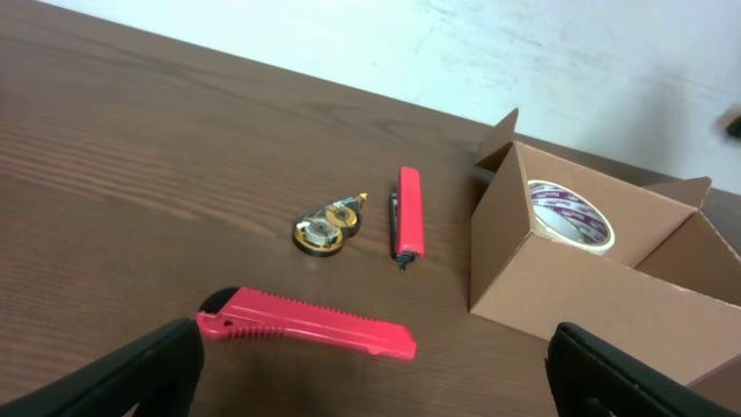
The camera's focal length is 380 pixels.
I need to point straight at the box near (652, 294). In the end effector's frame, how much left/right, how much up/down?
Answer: 185 mm right and 87 mm down.
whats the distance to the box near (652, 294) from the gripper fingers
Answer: 241 mm.
